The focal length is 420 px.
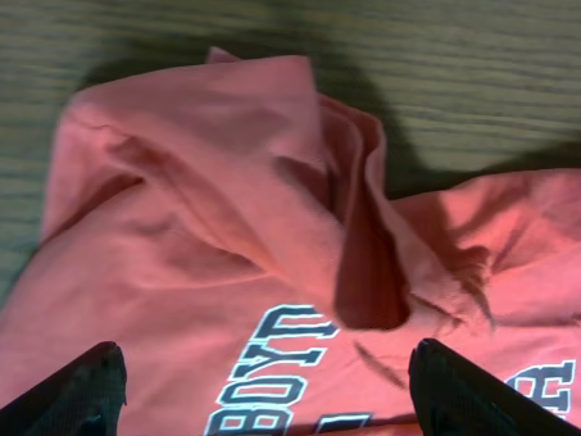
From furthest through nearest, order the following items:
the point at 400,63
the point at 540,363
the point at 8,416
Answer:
the point at 540,363, the point at 400,63, the point at 8,416

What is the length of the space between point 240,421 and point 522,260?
0.178 m

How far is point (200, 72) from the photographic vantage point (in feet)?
0.533

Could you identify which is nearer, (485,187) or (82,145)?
(82,145)

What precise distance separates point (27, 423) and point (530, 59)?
245mm

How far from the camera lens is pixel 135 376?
0.204 metres

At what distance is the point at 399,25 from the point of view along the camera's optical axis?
19.3 centimetres

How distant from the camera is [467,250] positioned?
0.221 m

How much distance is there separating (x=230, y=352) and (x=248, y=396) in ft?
0.093

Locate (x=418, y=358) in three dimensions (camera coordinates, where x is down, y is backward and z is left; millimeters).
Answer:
(31, -94, -28)

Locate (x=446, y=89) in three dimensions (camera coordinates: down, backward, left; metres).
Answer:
(-0.063, -0.206, -0.076)

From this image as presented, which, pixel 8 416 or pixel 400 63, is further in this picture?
pixel 400 63

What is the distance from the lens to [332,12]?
0.607ft

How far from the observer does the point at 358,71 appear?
0.636 ft

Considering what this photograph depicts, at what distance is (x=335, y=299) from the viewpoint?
17.1cm

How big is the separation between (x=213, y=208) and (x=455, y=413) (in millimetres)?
123

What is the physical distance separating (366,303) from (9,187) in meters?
0.161

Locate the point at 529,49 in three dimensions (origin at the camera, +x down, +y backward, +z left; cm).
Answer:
(-8.4, -21.0, -11.8)

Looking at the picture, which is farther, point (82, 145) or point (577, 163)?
point (577, 163)

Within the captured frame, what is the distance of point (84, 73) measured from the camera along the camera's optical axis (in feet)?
0.552

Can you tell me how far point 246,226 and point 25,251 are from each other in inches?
3.99

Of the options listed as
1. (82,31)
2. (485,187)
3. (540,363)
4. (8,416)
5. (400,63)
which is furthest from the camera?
(540,363)

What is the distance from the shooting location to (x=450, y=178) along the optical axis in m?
0.218
